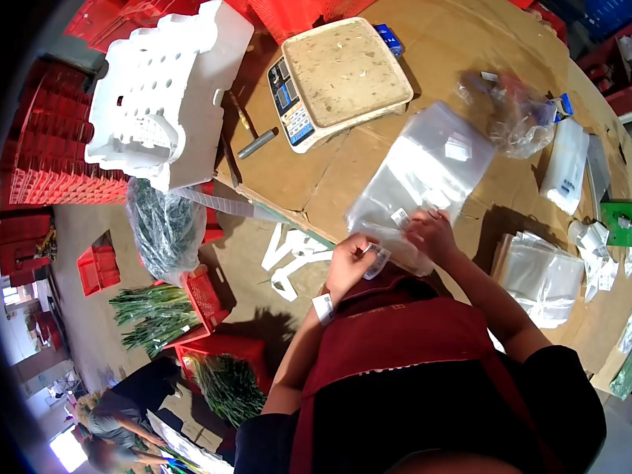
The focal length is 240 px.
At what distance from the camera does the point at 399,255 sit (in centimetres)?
50.0

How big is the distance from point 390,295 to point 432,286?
0.290 feet

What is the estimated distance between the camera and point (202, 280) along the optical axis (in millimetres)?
1486

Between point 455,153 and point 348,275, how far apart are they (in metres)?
0.33

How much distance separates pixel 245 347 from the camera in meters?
1.32

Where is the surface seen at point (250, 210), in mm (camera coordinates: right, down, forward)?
(-260, -101, 923)

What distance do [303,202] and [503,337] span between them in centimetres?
48.7

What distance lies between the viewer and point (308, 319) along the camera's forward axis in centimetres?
39.5

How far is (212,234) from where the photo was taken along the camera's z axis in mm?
1433

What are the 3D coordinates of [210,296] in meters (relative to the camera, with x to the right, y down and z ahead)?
(-0.723, 0.389, 1.502)

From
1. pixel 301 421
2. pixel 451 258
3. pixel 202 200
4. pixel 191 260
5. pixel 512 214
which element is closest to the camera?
pixel 301 421

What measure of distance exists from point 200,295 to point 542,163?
1.78m

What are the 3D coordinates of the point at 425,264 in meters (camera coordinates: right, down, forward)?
(0.231, 0.059, 0.477)

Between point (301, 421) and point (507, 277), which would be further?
point (507, 277)

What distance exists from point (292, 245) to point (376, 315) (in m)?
1.17

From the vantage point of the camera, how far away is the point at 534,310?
1.309ft

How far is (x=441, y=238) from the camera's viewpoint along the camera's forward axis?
417 millimetres

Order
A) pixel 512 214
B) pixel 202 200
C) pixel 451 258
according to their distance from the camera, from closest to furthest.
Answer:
pixel 451 258 → pixel 512 214 → pixel 202 200

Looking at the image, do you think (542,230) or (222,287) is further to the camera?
(222,287)

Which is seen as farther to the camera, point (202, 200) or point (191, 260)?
point (191, 260)

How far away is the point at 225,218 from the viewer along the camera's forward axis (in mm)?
1538

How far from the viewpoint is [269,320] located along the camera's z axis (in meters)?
1.57

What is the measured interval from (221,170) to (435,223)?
515 millimetres
